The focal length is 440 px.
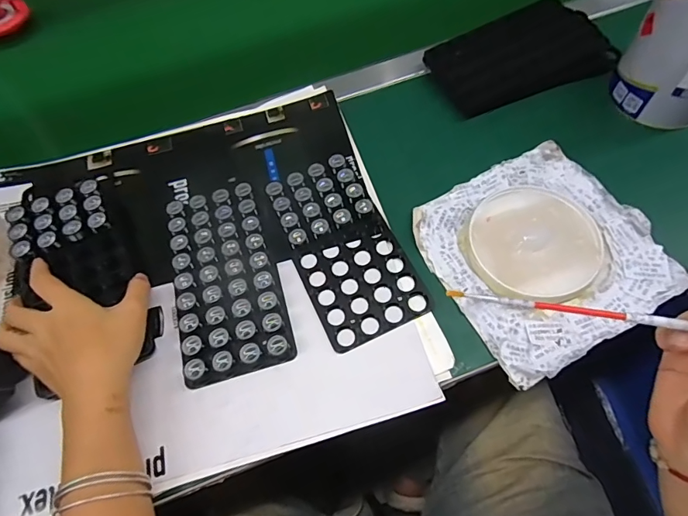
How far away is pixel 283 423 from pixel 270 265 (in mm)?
143

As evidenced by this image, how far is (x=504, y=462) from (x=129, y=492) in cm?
39.2

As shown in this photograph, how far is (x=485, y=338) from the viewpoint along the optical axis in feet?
1.28

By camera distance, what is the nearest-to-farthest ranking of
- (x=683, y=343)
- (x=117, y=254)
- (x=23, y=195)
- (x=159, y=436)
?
(x=683, y=343) < (x=159, y=436) < (x=117, y=254) < (x=23, y=195)

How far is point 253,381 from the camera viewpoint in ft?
1.27

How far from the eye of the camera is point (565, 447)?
1.714 ft

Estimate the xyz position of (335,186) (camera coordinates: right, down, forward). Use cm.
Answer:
(-0.8, -7.4, 45.4)

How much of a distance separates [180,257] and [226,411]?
15.2cm

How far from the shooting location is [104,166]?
19.87 inches

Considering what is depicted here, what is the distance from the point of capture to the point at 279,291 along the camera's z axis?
0.42m

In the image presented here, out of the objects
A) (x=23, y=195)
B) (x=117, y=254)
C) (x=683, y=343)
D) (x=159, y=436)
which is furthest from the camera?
(x=23, y=195)

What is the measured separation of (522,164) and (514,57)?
0.13 meters

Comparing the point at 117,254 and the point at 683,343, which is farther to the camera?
the point at 117,254

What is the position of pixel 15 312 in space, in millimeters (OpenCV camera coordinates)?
(-274, 45, 368)

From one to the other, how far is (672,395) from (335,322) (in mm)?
262

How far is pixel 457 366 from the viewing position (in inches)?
15.05

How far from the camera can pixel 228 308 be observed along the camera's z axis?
39.9 centimetres

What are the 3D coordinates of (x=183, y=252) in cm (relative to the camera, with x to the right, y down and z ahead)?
(-15.6, -0.5, 42.9)

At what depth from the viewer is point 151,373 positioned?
0.39 m

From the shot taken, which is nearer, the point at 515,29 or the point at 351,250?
the point at 351,250

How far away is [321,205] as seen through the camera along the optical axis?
446mm

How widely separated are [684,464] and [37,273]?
0.52 m

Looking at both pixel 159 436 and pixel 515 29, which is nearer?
pixel 159 436
